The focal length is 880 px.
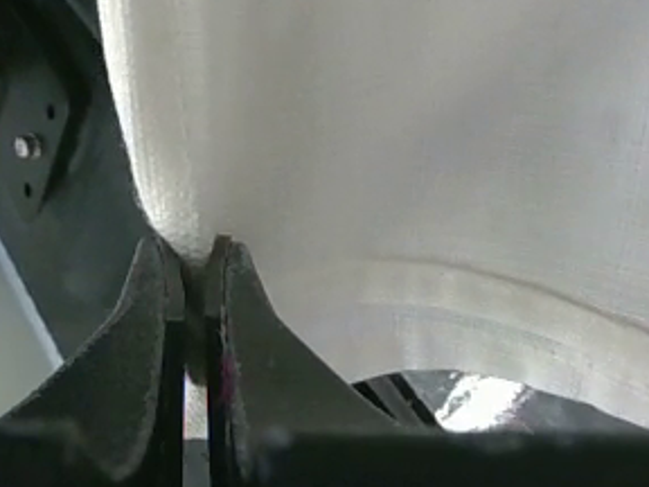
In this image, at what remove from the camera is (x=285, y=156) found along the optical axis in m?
0.178

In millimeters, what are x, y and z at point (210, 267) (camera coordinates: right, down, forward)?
(-17, 3, 131)

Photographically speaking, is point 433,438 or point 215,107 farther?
point 215,107

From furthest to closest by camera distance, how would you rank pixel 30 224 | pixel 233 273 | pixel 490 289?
pixel 30 224 → pixel 490 289 → pixel 233 273

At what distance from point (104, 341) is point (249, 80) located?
7.9 cm

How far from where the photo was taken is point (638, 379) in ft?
0.610

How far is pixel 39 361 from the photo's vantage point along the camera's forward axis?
0.372m

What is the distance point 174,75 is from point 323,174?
0.050 m

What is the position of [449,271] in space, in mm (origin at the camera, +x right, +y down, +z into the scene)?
(28, 6, 207)

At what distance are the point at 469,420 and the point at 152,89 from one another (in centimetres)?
11.4

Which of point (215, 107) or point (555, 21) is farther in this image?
point (555, 21)

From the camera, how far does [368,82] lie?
0.191 meters

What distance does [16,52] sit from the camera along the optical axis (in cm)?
32.6

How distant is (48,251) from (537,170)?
219mm

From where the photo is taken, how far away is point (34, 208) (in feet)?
1.108

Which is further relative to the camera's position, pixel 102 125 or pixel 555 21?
pixel 102 125

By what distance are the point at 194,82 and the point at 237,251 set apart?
1.32 inches

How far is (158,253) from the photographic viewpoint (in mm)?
135

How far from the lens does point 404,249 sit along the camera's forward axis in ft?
0.674

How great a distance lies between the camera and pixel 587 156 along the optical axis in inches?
7.33

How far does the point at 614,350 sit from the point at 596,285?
0.013m

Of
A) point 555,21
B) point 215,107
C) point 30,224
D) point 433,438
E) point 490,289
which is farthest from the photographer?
point 30,224

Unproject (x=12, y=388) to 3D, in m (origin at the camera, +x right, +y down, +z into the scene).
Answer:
(-0.143, 0.067, 0.399)
